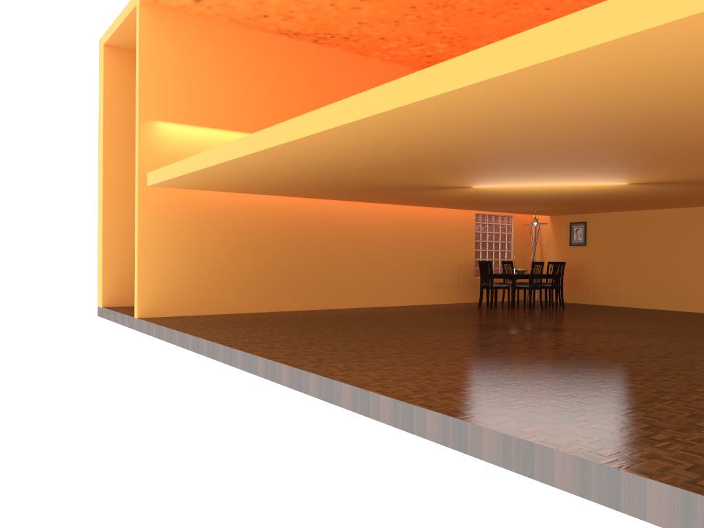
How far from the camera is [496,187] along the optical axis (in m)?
7.48

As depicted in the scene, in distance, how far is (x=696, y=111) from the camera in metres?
3.60

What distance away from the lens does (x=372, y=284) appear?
10.3 m

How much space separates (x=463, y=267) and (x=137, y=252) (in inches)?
237

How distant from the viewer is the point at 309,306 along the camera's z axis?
31.5 ft

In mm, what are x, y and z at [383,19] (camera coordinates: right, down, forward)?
(450, -3444, 8590)

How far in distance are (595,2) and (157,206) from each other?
6.37 metres

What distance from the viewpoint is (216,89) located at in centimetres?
869

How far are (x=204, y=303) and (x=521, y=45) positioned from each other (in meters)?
6.67

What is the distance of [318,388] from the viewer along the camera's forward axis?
4.30 m

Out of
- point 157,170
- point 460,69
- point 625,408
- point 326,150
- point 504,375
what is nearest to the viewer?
point 460,69

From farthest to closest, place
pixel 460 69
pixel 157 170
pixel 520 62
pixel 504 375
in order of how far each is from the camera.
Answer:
pixel 157 170 > pixel 504 375 > pixel 460 69 > pixel 520 62

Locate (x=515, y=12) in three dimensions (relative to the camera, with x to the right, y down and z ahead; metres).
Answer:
(2.22, -3.42, 8.28)

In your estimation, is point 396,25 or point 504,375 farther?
point 396,25

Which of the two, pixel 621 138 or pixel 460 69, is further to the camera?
pixel 621 138

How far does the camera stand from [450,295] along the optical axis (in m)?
11.3

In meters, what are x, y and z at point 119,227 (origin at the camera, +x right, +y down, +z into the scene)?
(-3.77, -0.59, 9.90)

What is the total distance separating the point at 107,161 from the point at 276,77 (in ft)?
10.1

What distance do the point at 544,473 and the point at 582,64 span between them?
72.6 inches

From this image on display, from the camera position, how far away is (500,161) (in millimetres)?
5490

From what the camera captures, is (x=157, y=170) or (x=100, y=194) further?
(x=100, y=194)

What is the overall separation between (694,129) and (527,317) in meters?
5.00

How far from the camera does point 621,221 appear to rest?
11.0 meters
